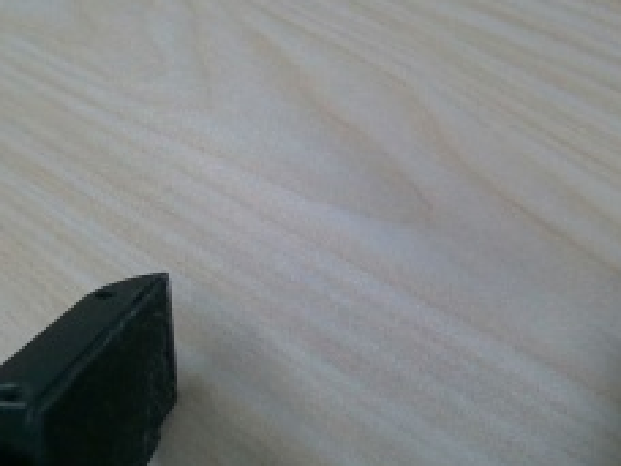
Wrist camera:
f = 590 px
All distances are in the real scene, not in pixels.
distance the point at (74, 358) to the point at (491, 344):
0.070 m
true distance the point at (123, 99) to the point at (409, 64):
0.067 m
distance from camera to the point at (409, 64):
0.141 m
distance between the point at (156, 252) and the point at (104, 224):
0.013 m
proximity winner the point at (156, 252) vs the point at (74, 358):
the point at (74, 358)
